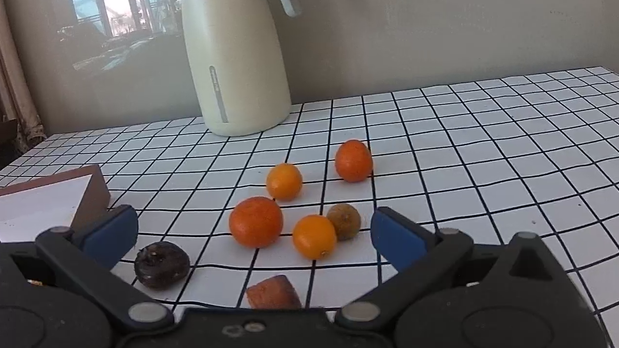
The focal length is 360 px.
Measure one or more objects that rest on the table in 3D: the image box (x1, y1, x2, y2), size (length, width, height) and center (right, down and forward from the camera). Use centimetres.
- orange fruit: [292, 214, 337, 260]; [3.0, 1.9, 2.8]; [0.5, 4.9, 25.6] cm

